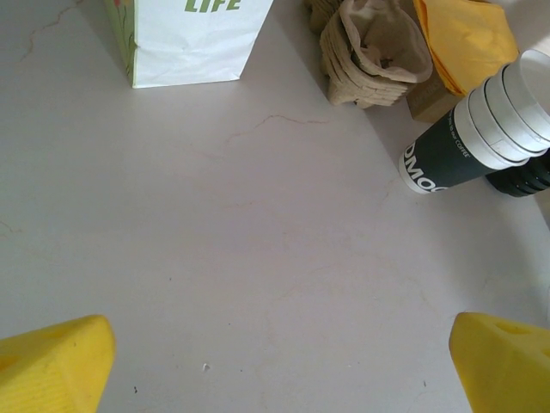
Operator: Before grasping, the arm should get the white paper bag located at column 174, row 42 into the image centre. Should the camera yaw right or left?
Robot: Left.
Operator: From the camera's view, which side of the cup, left or right, is farther from the gripper?
Robot: Right.
